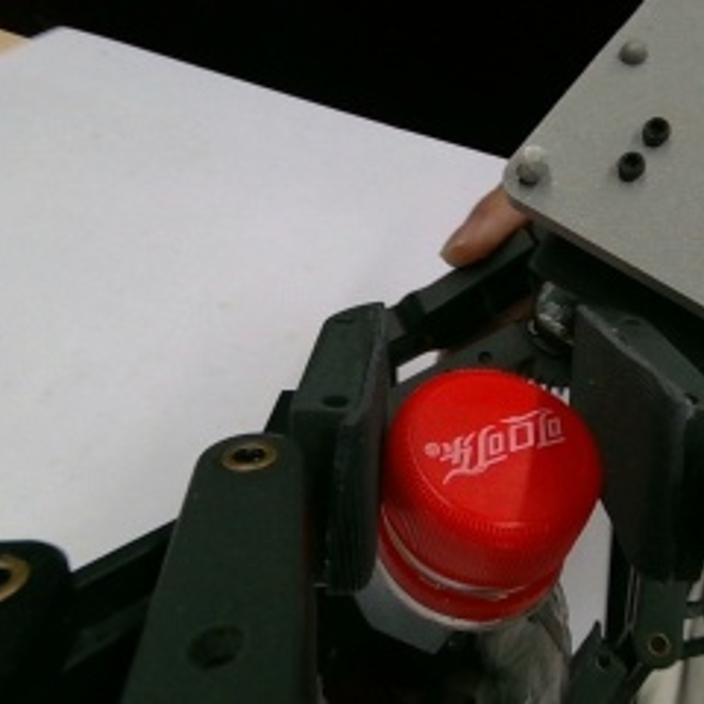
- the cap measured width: 2.9 centimetres.
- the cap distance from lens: 8.8 centimetres.
